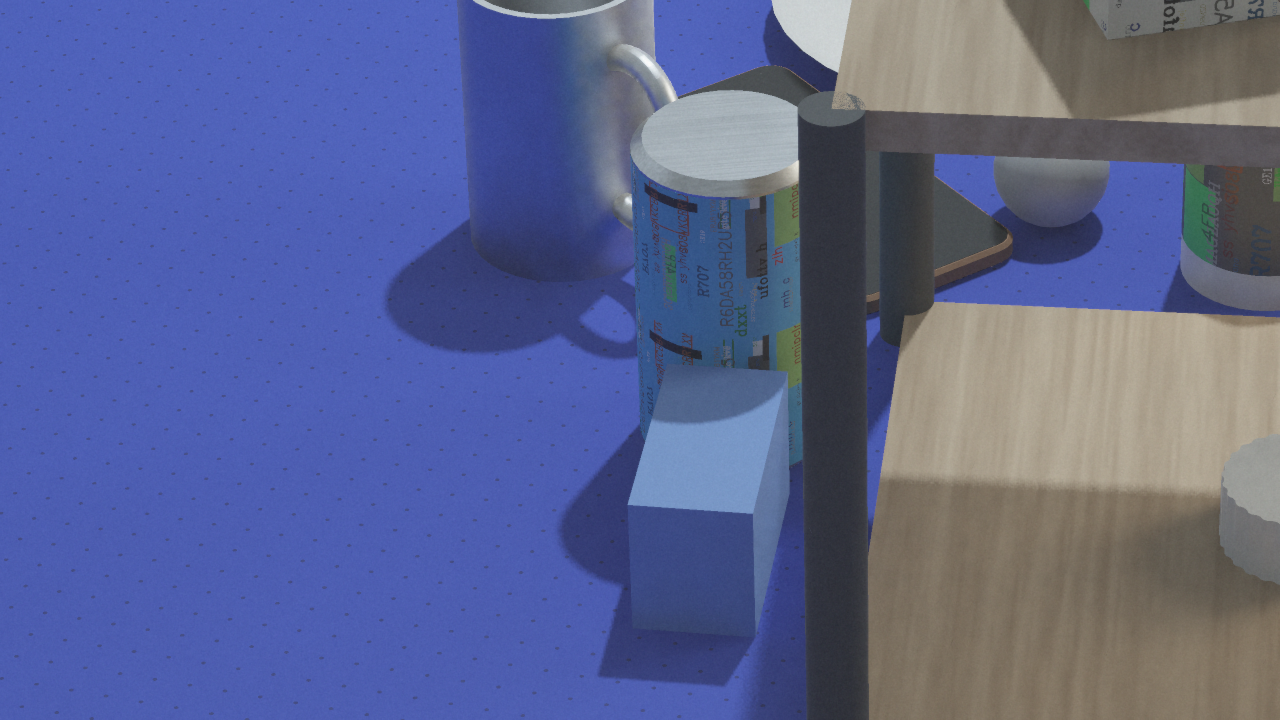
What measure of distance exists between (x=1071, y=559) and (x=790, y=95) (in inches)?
12.70

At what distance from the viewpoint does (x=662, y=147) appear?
1.630 metres

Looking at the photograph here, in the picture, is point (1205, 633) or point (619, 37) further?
point (619, 37)

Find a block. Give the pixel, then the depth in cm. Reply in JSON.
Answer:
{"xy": [709, 500], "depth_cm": 158.5}

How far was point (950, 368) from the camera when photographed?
1708mm

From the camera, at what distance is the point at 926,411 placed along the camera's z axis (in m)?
1.687

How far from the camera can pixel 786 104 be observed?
1.650 meters

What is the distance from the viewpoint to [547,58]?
5.689 ft

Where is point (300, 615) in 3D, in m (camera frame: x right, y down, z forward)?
(-0.113, 0.085, 1.624)

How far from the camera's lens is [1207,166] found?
5.695 ft

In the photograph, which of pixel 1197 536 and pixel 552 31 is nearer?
pixel 1197 536

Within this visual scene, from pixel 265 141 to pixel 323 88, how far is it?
44mm

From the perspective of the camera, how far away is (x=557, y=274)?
5.857ft

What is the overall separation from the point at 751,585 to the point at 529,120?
23.5 cm

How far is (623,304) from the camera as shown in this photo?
1.773 metres

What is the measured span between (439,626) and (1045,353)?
0.813 feet

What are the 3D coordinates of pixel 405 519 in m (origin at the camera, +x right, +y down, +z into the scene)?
(-0.080, 0.054, 1.667)
